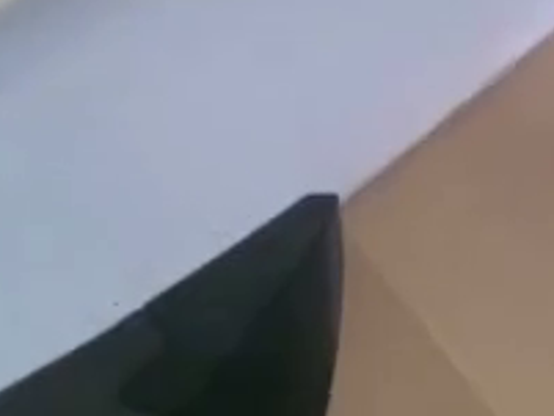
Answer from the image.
Q: So which is further, pixel (1, 114) or pixel (219, 150)?
A: The more distant is pixel (219, 150).
Q: does pixel (434, 257) sit closer to the lens than pixel (230, 183) does
(Y/N)
A: N
Q: Along the viewing direction, how far away is pixel (434, 252) (m)?
A: Roughly 0.360 m.
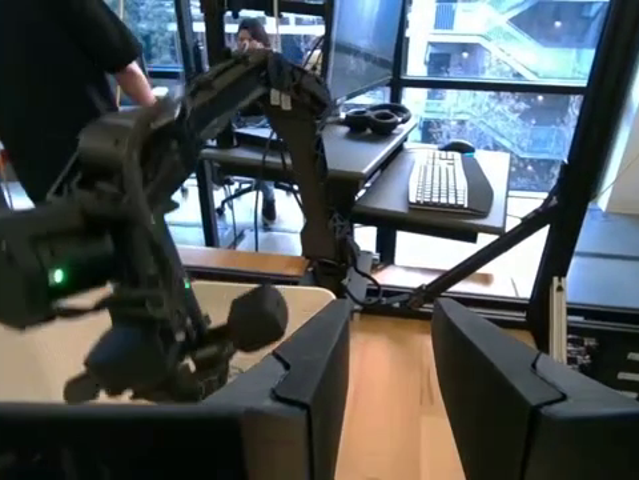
Q: So which is further, pixel (585, 176) or pixel (487, 232)?
A: The more distant is pixel (487, 232).
Q: does pixel (577, 66) sit closer to the lens than pixel (401, 298) does
(Y/N)
A: N
Q: Along the viewing direction, how far away is pixel (373, 211) (m)?
A: Roughly 1.008 m.
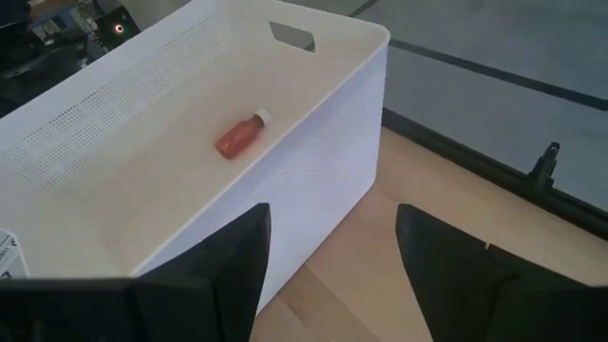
Q: So which is further, pixel (136, 84) or pixel (31, 104)?
A: The more distant is pixel (136, 84).
Q: does pixel (397, 297) sit closer to the lens than pixel (439, 193) does
(Y/N)
A: Y
Q: Along the viewing direction, how far away is pixel (121, 270) (m)?
A: Roughly 0.425 m.
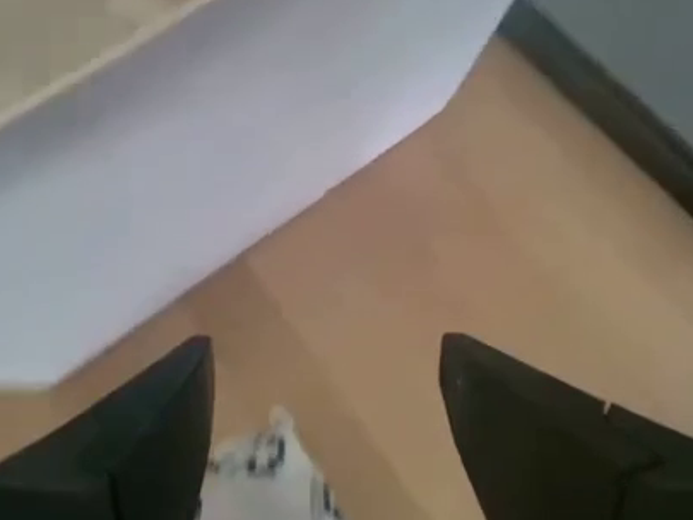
Q: So which is further, pixel (281, 431) or pixel (279, 101)?
A: The more distant is pixel (281, 431).
Q: does pixel (632, 454) sit closer to the lens than pixel (118, 137) does
(Y/N)
A: Y
Q: Along the viewing direction, how far away is pixel (250, 402) (m)?
A: Roughly 0.307 m.
